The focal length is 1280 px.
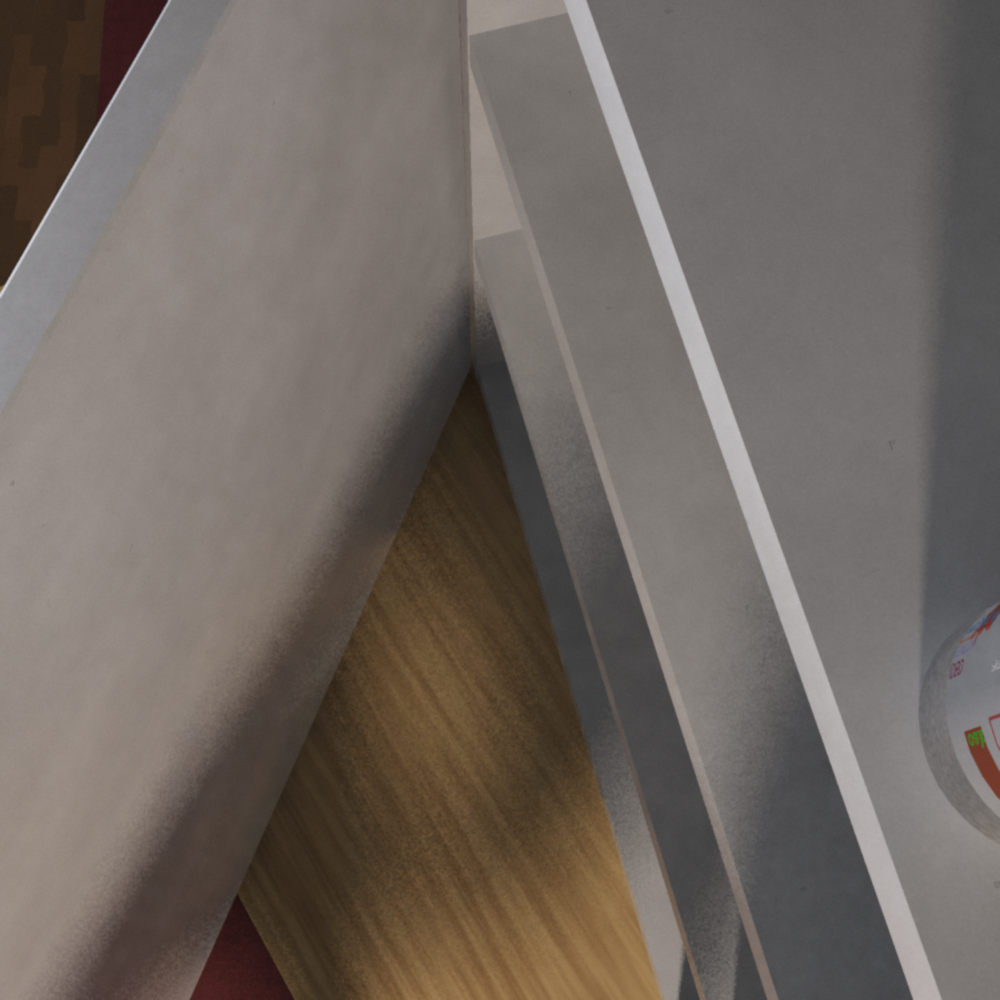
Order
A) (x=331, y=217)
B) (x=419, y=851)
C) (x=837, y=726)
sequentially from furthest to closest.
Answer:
(x=419, y=851) > (x=331, y=217) > (x=837, y=726)

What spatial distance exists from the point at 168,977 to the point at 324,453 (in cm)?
26.2

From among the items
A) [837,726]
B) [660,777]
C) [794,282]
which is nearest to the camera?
[837,726]

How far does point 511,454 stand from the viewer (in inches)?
28.36

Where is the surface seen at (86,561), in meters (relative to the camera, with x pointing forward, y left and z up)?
(0.317, 0.102, -0.015)

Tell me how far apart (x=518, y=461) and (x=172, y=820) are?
305mm

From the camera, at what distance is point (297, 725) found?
25.65 inches

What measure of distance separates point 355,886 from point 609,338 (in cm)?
37.2

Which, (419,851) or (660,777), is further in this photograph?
(419,851)

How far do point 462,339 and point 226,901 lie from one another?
1.036 ft

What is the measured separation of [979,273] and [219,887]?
48.3 centimetres

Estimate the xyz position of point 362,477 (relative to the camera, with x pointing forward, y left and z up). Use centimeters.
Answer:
(58.2, 6.3, 1.0)

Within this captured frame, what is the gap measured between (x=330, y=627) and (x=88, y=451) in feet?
1.16

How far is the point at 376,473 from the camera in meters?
0.61

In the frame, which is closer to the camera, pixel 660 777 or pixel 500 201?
pixel 660 777

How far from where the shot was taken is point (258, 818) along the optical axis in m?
0.64

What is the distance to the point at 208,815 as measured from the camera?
53.9cm

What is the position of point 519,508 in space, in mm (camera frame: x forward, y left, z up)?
(711, -11, -5)

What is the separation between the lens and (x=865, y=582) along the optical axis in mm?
243

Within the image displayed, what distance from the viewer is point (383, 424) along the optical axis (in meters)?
0.58

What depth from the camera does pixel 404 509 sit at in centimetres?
71.6

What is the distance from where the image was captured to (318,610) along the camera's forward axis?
1.960ft
